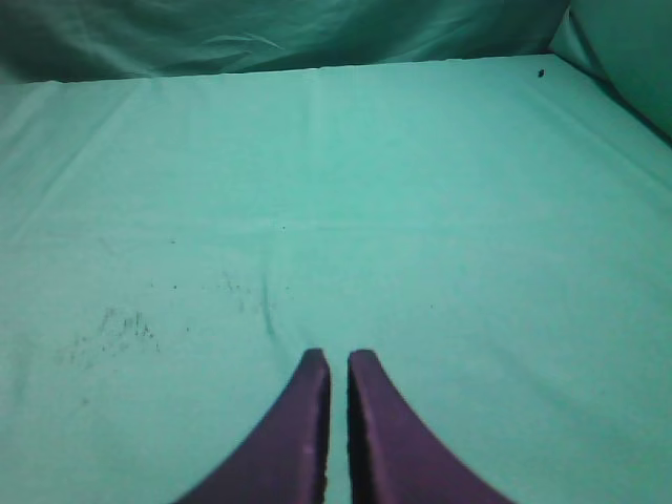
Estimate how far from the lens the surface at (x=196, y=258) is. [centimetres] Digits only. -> 37.1
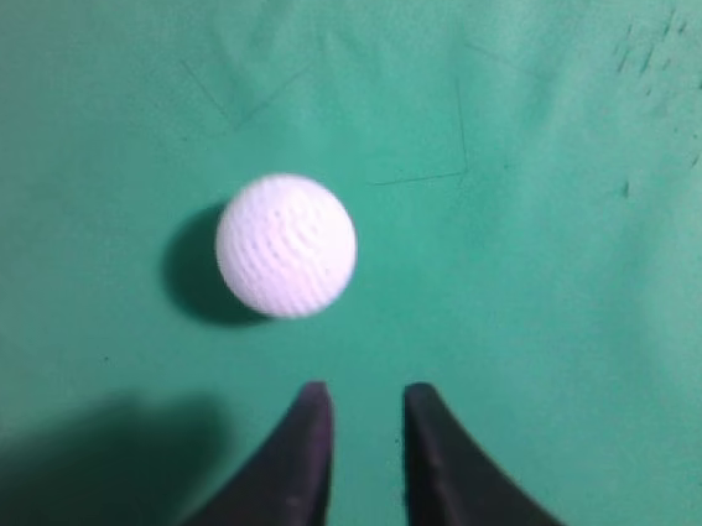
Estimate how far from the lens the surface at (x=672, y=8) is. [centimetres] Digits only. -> 18.0
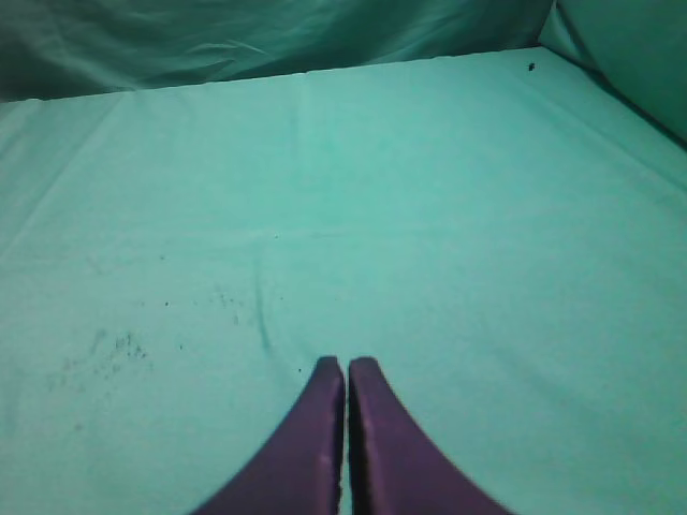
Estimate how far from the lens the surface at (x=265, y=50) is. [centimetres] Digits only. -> 68.2
